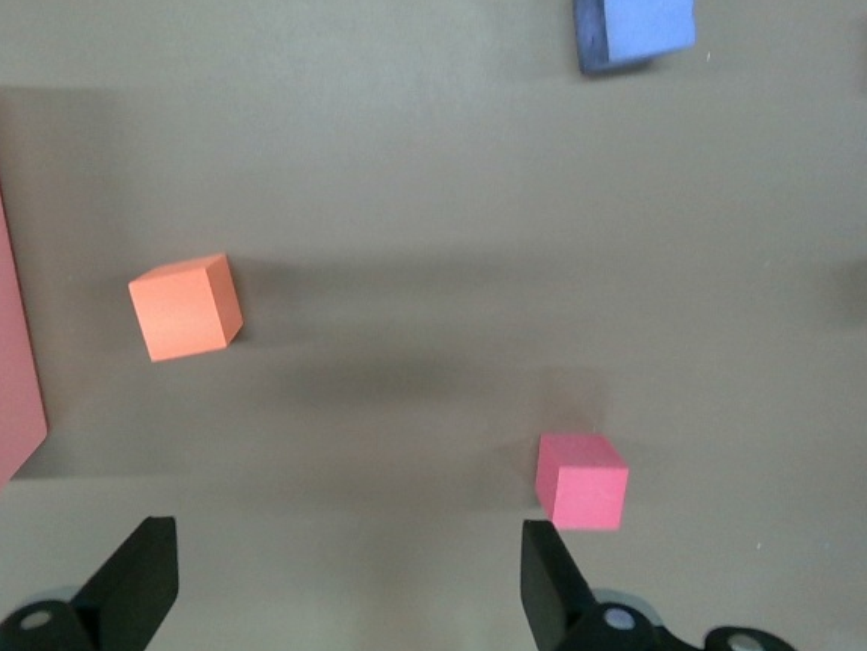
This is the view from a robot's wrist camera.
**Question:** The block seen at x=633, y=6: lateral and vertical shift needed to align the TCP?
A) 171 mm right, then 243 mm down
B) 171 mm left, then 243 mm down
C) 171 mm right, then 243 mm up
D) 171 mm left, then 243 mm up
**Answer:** C

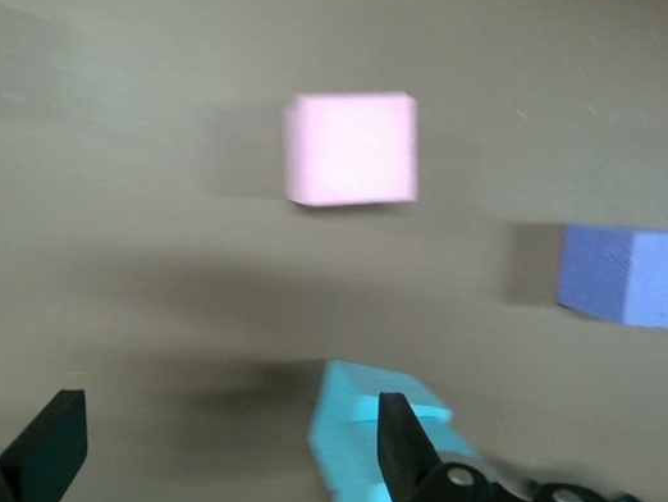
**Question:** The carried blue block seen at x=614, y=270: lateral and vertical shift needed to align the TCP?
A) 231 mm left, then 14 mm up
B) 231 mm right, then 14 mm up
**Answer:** B

